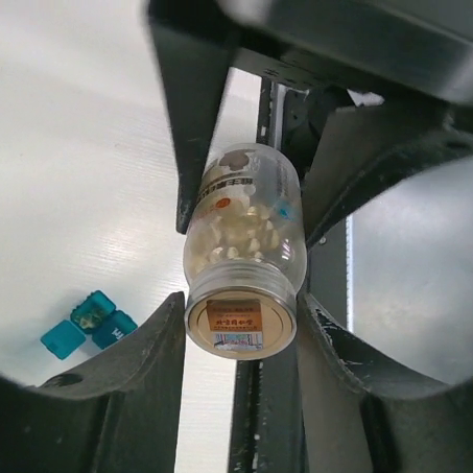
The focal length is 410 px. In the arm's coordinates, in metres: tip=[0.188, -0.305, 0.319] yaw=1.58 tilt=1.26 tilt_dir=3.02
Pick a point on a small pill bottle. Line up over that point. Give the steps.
Small pill bottle: pixel (244, 250)
Where the gripper would land: (244, 302)
Error right in the image ≈ -0.003 m
Error up in the image ≈ 0.018 m
Image right, in the arm's axes = (cos(yaw), sin(yaw)) = (cos(1.58), sin(1.58)) = (-0.009, 1.000)
Image up, in the arm's axes = (-sin(yaw), cos(yaw)) = (-1.000, -0.009)
Move = error right × image right + error up × image up = -0.003 × (-0.009, 1.000) + 0.018 × (-1.000, -0.009) = (-0.018, -0.003) m
New position = tip + move = (0.188, -0.305) + (-0.018, -0.003) = (0.170, -0.308) m
Length of the move = √((-0.018)² + (-0.003)²) = 0.018 m
Lined up before the move (within 0.02 m)? 0.018 < 0.02, so yes
